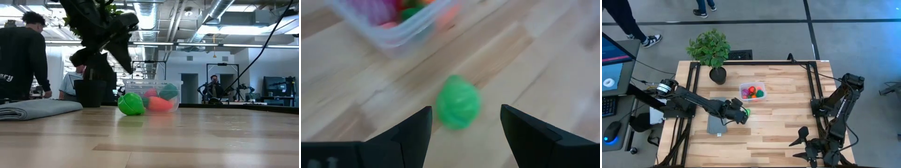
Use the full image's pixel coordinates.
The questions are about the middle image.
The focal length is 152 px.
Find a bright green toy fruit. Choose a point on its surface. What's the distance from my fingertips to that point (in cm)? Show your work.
Where the fingertips would meet: pixel (466, 111), depth ≈ 11.0 cm
Bright green toy fruit: pixel (458, 101), depth ≈ 15.1 cm
Forward = object depth − fingertip depth = 15.1 − 11.0 = 4.1 cm
Right of the fingertips ≈ -0.4 cm
Down from the fingertips ≈ -0.3 cm
Straight-line distance = √(forward² + right² + down²) = √(4.1² + (-0.4)² + (-0.3)²) = 4.1 cm
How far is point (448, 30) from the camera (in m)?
0.219
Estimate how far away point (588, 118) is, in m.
0.239
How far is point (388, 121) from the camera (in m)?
0.171
